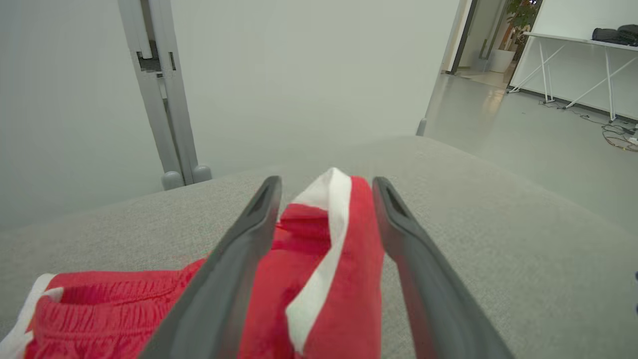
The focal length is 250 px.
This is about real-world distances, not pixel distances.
Distance (point x=455, y=102, point x=337, y=81) = 88.4 inches.
point x=337, y=81 or point x=455, y=102 in front = Point x=337, y=81.
line length point x=329, y=132 to point x=553, y=138 = 80.7 inches.
estimated depth of point x=356, y=40 = 27.5 inches.
distance from point x=158, y=166 to point x=356, y=40 = 24.3 inches.
sensor-to-point x=402, y=119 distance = 39.7 inches.
